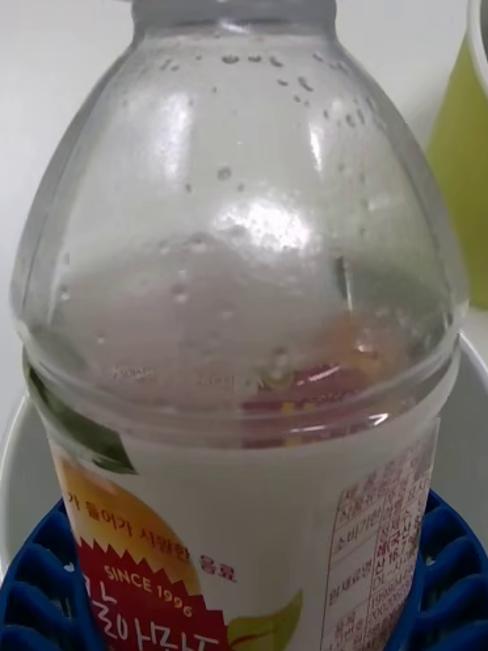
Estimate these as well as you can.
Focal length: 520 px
- How far into the scene is pixel (x=484, y=349), counting from the camera in mm? Tell me briefly.
- Around 430 millimeters.
- How far into the scene is pixel (x=457, y=24), counting from the camera in mm? Tell me briefly.
- Around 501 millimeters.
- How far into the scene is the gray bin at (x=487, y=456), counting from the camera in mm? Tell me briefly.
- Around 209 millimeters.
